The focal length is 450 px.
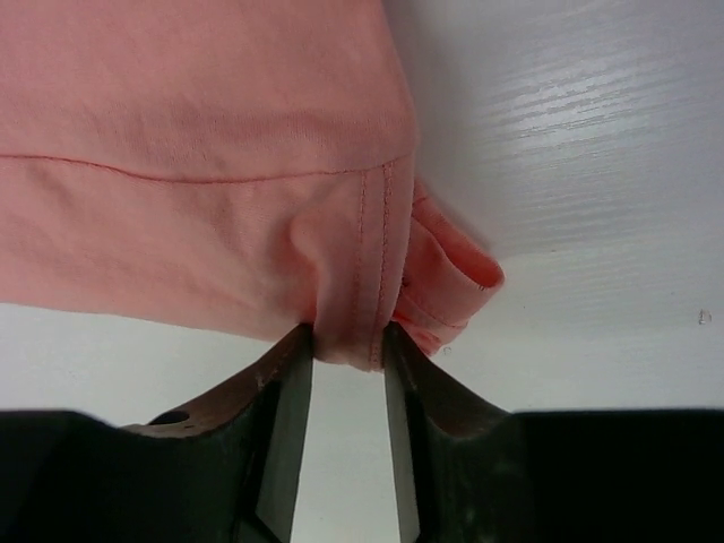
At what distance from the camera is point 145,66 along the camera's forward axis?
0.374 ft

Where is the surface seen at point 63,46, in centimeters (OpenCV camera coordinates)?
(-7.7, -5.9, 11.4)

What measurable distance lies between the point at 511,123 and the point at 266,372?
0.306ft

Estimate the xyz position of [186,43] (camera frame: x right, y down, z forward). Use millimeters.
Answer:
(-44, -57, 109)

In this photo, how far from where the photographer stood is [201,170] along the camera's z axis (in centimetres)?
12.3

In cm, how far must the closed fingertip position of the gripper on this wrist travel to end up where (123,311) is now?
7.9

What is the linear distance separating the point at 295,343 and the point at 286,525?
4.5 centimetres

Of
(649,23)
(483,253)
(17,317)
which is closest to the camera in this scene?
(649,23)

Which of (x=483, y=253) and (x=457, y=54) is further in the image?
(x=483, y=253)

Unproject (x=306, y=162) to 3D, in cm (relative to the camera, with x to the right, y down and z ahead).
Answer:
(-1.5, -3.0, 11.8)

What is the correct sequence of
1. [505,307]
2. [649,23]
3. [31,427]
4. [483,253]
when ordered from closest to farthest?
[31,427]
[649,23]
[483,253]
[505,307]

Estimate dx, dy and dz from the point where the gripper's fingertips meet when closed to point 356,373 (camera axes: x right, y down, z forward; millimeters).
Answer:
(2, 26, 55)

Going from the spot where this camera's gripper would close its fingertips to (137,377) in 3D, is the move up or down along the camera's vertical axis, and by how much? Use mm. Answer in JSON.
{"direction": "down", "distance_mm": 35}

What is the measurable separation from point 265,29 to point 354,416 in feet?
0.584

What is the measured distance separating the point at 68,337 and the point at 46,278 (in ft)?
0.298

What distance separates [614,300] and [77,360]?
25.4 centimetres

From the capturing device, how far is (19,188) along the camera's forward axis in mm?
134

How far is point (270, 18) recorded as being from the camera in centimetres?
10.4

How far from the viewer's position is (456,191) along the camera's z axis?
140 mm

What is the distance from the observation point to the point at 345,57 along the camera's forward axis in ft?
0.352

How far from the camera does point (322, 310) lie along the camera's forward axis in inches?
5.38

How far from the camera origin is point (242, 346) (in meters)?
0.205

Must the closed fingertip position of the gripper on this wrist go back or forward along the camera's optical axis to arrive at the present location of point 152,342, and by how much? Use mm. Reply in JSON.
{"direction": "forward", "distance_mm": 65}

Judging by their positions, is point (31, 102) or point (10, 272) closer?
point (31, 102)

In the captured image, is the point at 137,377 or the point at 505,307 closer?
the point at 505,307

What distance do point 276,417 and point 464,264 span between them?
8.2 centimetres

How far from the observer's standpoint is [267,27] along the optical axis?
0.105 meters
